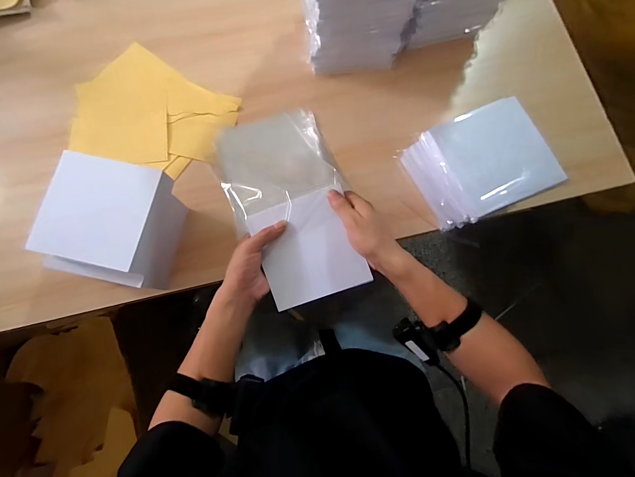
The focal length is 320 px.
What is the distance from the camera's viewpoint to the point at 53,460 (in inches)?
38.20

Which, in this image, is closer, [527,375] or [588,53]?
[527,375]

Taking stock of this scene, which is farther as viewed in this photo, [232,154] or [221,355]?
[232,154]

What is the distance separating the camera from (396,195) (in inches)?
24.02

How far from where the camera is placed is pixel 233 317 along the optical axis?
1.454 feet

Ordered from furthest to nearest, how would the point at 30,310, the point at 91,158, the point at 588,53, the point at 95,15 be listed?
the point at 588,53 > the point at 95,15 > the point at 30,310 > the point at 91,158

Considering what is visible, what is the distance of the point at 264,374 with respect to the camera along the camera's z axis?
61.0 cm

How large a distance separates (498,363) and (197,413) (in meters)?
0.38

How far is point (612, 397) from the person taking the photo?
1.23 meters

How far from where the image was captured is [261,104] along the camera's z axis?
62.4 centimetres

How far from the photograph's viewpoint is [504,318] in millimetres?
1353

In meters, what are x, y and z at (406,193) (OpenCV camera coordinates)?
(0.166, -0.083, 0.607)

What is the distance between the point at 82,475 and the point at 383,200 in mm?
1152

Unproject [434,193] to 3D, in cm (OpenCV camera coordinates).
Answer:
(19.5, -7.5, 54.5)

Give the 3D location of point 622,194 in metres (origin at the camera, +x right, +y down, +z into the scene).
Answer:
(1.220, -0.175, 1.334)

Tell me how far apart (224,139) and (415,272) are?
424 mm

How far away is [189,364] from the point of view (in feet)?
1.36

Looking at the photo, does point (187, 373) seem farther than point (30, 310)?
No

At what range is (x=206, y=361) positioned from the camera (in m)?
0.41

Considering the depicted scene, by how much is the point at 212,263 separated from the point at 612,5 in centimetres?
143.1

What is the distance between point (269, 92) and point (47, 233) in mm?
441

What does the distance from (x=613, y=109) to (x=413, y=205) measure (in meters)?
1.16

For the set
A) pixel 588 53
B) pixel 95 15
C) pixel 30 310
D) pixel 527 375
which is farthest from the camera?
pixel 588 53
